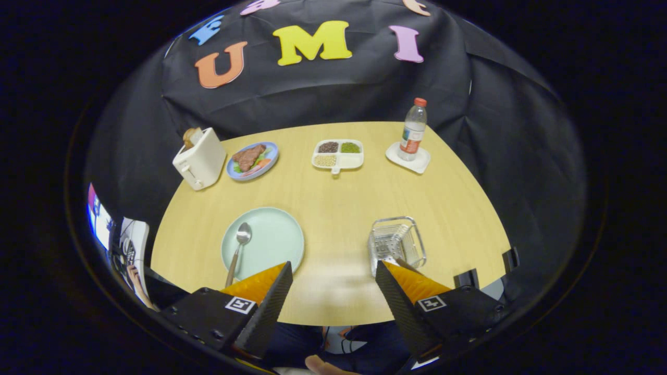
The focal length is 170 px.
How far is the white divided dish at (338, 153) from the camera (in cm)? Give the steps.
Physical size ≈ 16.2 cm
Edges: (312, 157), (363, 157)
Size in the image = 363 - 312 = 51 px
Distance = focal length * physical size / size in the image = 170 * 16.2 / 51 = 54.0 cm
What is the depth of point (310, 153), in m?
0.566
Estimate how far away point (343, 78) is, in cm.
63.5
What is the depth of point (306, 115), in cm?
78.7
